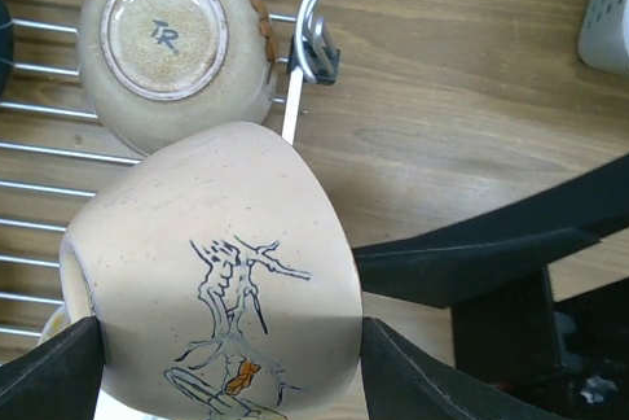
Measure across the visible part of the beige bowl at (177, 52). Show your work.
Physical span: about 9.8 cm
Opposite edges: (81, 69), (266, 16)
Apparent span = sqrt((266 - 81)^2 + (69 - 16)^2) = 192 px
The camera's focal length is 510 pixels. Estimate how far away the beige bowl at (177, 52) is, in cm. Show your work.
Depth = focal length * physical span / apparent span = 510 * 9.8 / 192 = 26.0 cm
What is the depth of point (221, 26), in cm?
23.7
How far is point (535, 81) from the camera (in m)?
0.349
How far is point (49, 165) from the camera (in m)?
0.351
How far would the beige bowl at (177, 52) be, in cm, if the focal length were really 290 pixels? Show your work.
Depth = focal length * physical span / apparent span = 290 * 9.8 / 192 = 14.8 cm
